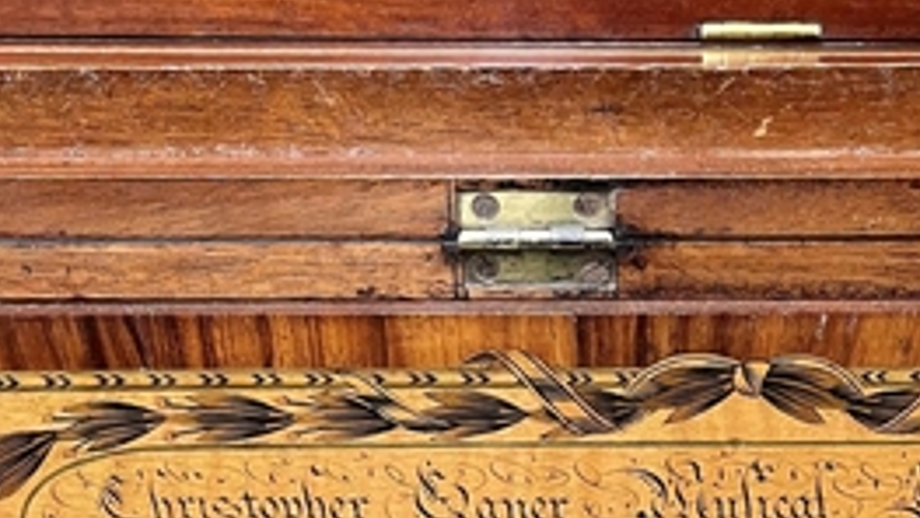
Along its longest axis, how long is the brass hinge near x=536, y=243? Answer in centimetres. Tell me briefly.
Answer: Probably 2.9cm.
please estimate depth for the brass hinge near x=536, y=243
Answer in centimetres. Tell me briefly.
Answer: Roughly 47.2cm from the viewpoint.
